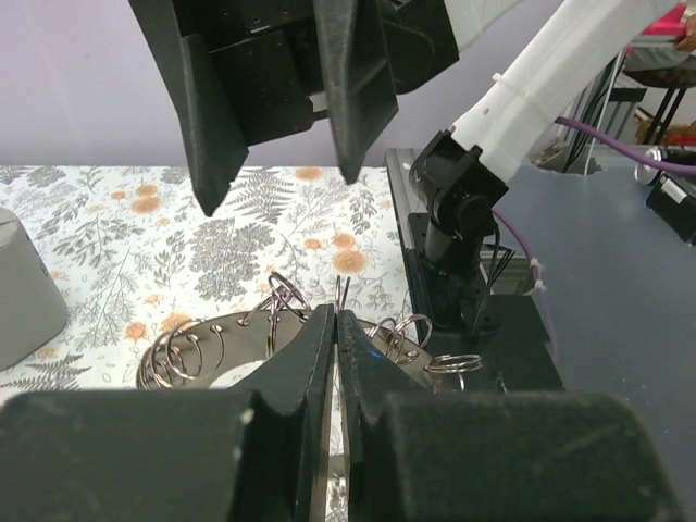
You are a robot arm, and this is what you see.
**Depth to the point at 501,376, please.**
0.386 m

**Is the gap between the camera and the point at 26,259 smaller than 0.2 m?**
nope

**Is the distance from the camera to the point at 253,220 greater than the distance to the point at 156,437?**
yep

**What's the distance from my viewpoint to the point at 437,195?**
0.400 m

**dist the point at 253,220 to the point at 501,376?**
0.356 m

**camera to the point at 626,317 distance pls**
0.447 m

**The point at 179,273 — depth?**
0.487 m

